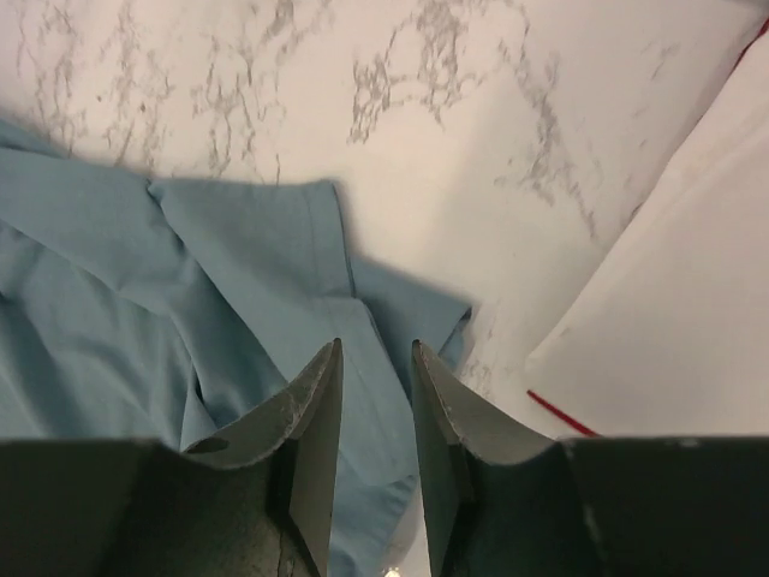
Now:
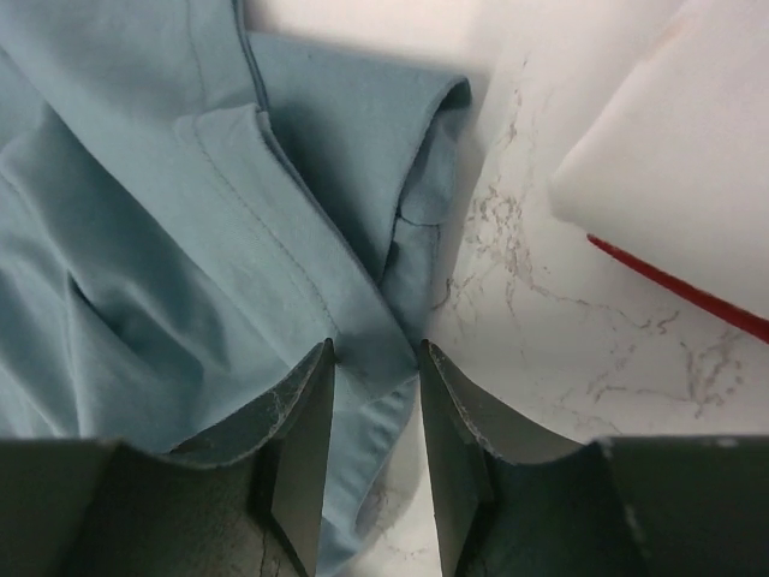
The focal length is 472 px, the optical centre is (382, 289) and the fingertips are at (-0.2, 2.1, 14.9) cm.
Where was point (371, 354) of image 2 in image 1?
[400, 447]
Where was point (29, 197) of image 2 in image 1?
[182, 327]
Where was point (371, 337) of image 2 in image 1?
[406, 439]
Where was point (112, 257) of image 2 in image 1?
[227, 373]
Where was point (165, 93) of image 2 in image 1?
[293, 279]
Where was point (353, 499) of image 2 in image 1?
[379, 545]
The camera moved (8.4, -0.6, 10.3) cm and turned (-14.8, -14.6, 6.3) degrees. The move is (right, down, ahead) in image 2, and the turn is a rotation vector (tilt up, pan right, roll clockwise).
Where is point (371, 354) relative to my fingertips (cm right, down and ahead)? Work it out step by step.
Same point in image 1: (400, 447)
Lens distortion: small
Without the rotation = (400, 447) rotated by (14.8, 14.6, -6.3) degrees = (531, 314)
Shift in x = 531 - 371 = 160 px
Pixels from centre = 531 - 382 = 149 px
Depth = (focal length * move right - pixels from centre * move ahead) / shift = (472 * 8.4 - 149 * 10.3) / 160 = (3964.8 - 1534.7) / 160 = 2430.1 / 160 = 15.2 cm
Right of the camera = (x - centre x) * depth / focal length = (371 - 382) * 15.2 / 472 = -0.4 cm
Down from the camera = (y - centre y) * depth / focal length = (354 - 289) * 15.2 / 472 = 2.1 cm
Offset = (right, down, depth) - fingertips = (-0.4, 2.1, 15.2) - (-0.2, 2.1, 14.9) = (-0.2, 0.0, 0.3) cm
Between the fingers? yes
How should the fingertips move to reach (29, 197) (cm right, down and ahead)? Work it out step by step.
Same point in image 1: (182, 327)
Lens distortion: small
Without the rotation = (182, 327) rotated by (14.8, 14.6, -6.3) degrees = (310, 219)
Shift in x = 310 - 29 = 281 px
Pixels from centre = 310 - 382 = -72 px
Depth = (focal length * move right - pixels from centre * move ahead) / shift = (472 * 8.4 - (-72) * 10.3) / 281 = (3964.8 - (-741.6)) / 281 = 4706.4 / 281 = 16.7 cm
Right of the camera ~ -12.7 cm
Down from the camera ~ -3.3 cm
Offset = (right, down, depth) - fingertips = (-12.7, -3.3, 16.7) - (-0.2, 2.1, 14.9) = (-12.5, -5.4, 1.8) cm
Between the fingers? no
